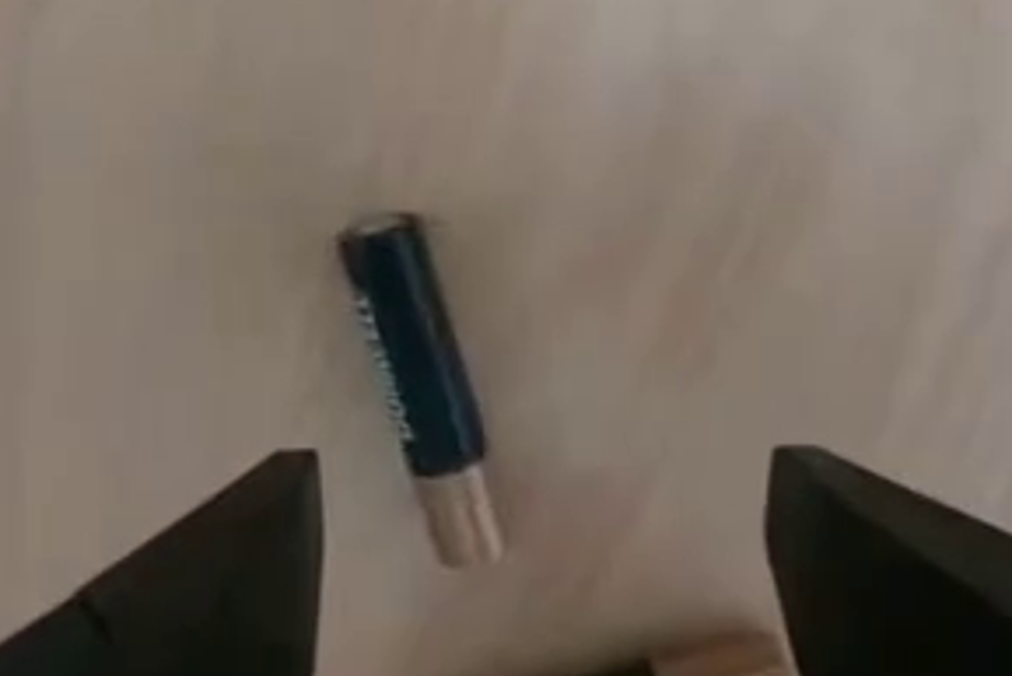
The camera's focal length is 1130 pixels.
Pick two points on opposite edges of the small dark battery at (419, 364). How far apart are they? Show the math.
Real size ≈ 4.5 cm
Opposite edges: (374, 220), (480, 561)
Size in pixels = sqrt((480 - 374)^2 + (561 - 220)^2) = 357 px
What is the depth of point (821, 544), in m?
0.093
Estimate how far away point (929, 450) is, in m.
0.144
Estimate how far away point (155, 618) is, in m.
0.070
